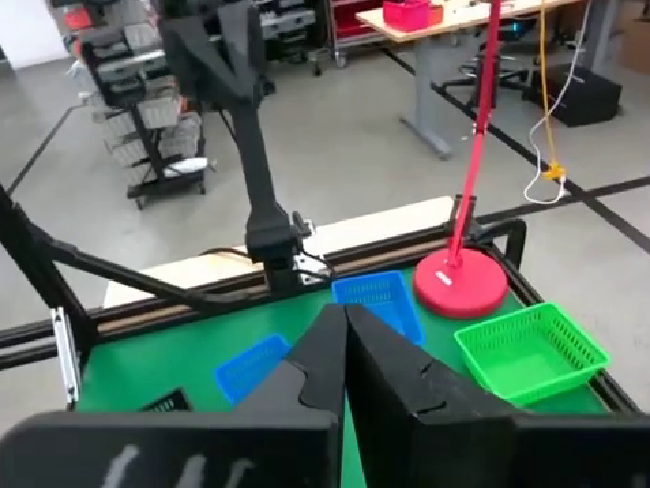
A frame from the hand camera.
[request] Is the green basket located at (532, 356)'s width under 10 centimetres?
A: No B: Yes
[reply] A
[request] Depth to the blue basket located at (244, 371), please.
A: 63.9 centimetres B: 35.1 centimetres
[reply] A
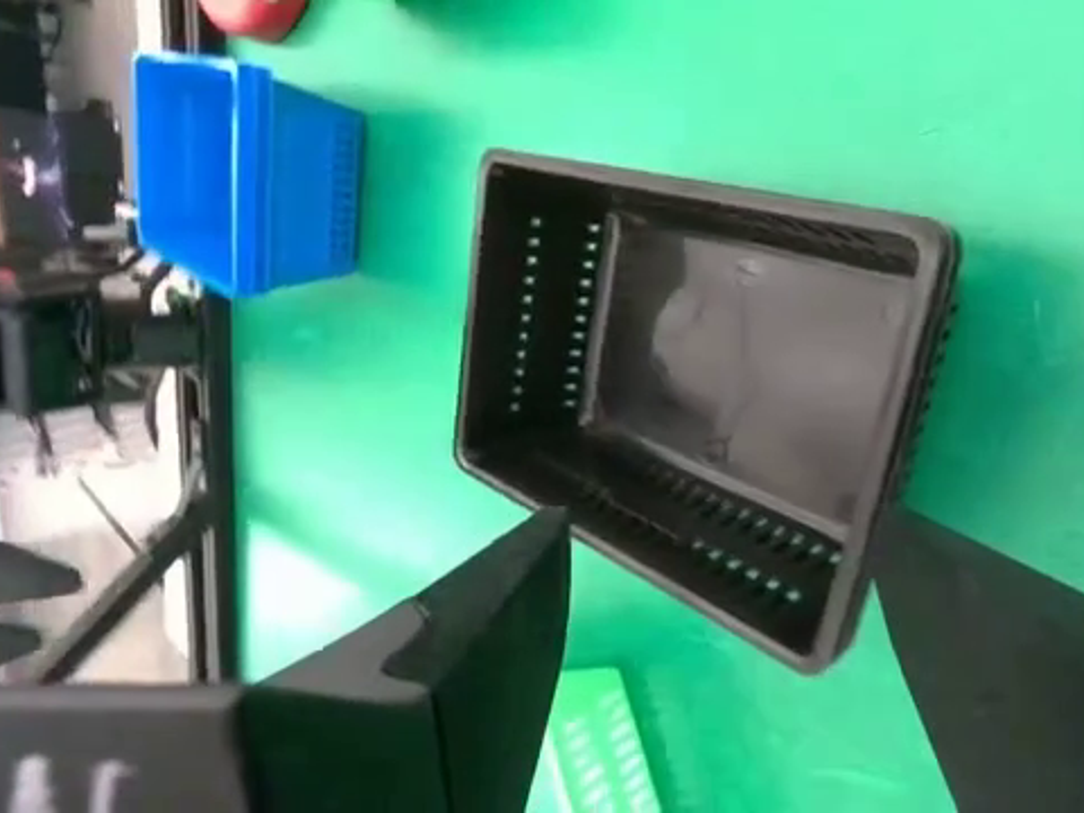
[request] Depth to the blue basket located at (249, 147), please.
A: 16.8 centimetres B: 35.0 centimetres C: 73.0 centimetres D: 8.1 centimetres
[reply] B
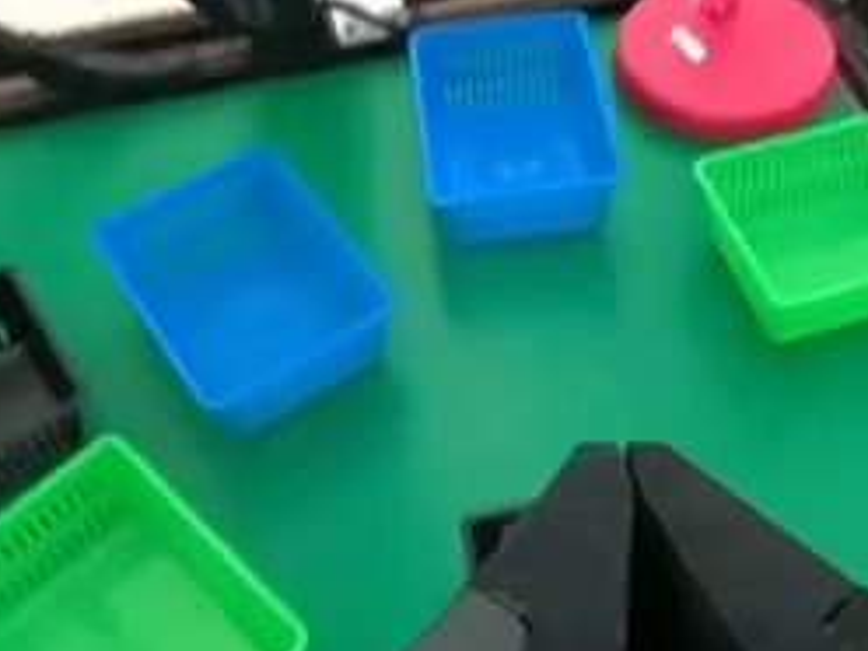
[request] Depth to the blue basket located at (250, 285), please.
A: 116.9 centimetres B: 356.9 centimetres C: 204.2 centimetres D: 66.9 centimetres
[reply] D
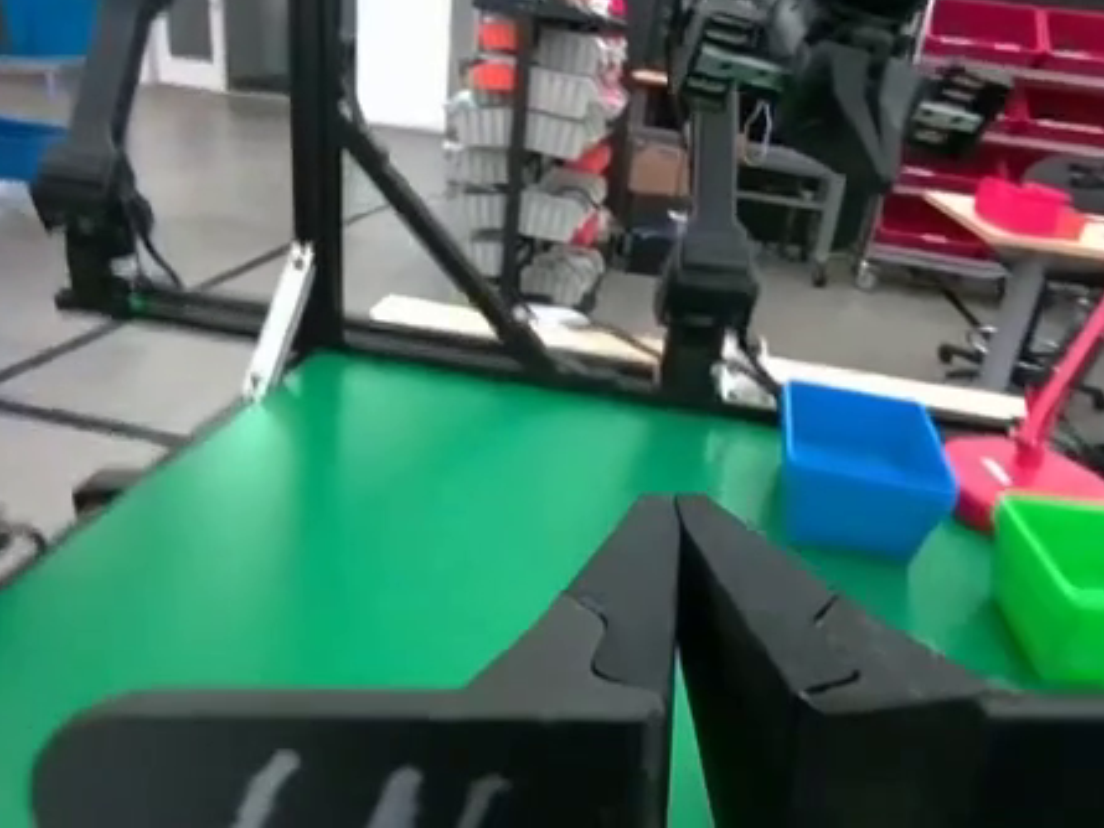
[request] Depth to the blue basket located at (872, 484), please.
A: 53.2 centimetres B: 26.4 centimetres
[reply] A
